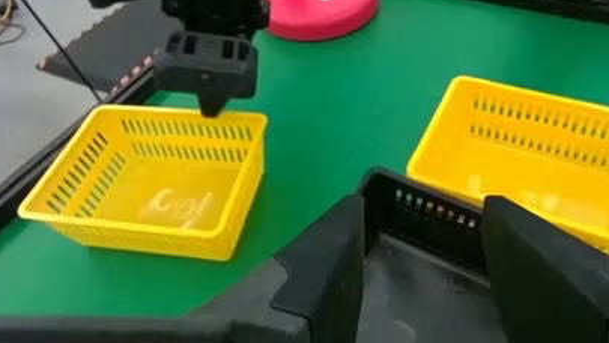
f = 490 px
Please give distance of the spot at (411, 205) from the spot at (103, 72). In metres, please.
2.018
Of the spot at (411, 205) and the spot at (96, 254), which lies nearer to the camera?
spot at (411, 205)
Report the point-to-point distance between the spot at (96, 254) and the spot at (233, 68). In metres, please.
0.212
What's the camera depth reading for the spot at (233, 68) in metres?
0.277
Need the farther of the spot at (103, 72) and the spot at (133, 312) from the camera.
spot at (103, 72)
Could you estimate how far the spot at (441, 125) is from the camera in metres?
0.351
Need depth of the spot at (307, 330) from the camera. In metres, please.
0.063
